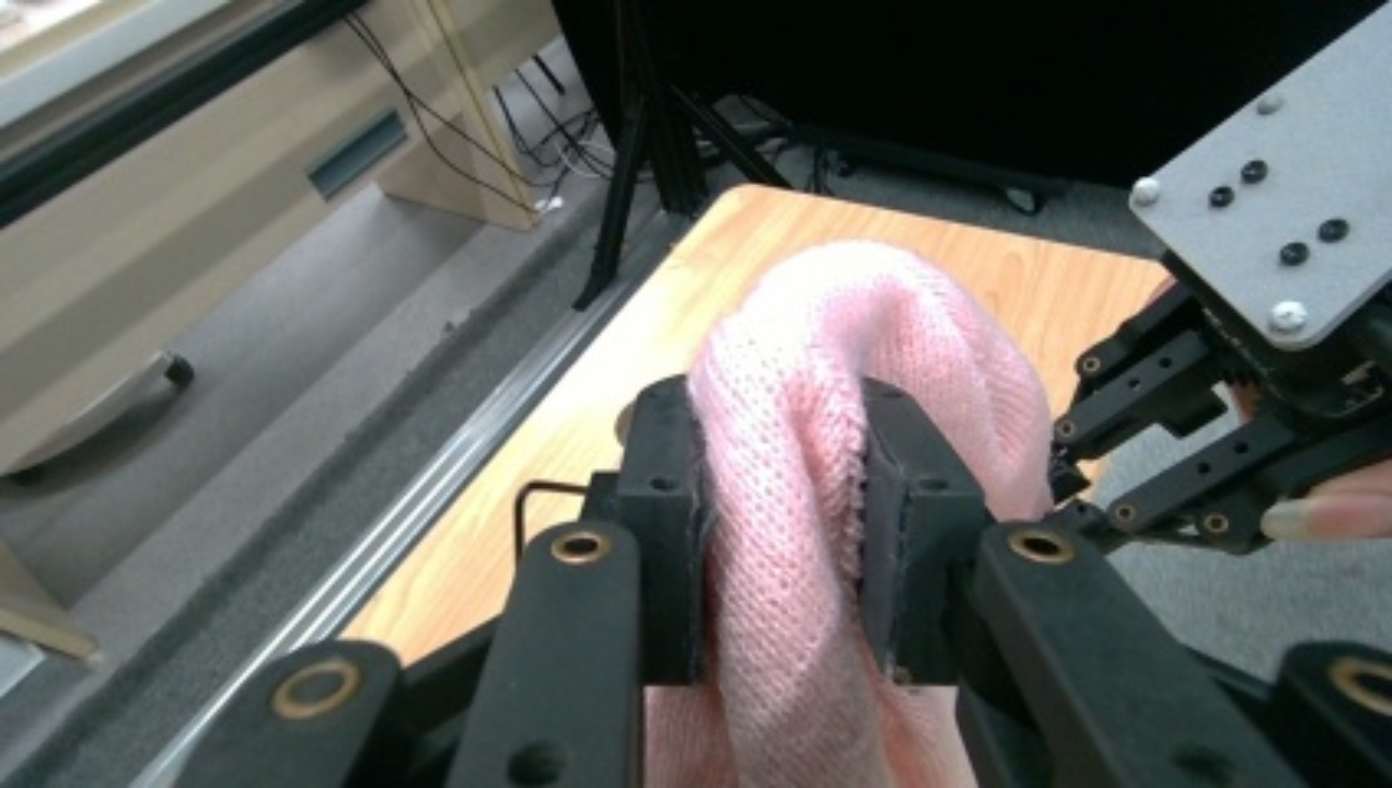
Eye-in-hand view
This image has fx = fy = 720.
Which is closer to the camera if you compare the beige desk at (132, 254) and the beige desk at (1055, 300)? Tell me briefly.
The beige desk at (1055, 300), I think.

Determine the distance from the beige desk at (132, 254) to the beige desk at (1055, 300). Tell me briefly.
Approximately 123.9 cm.

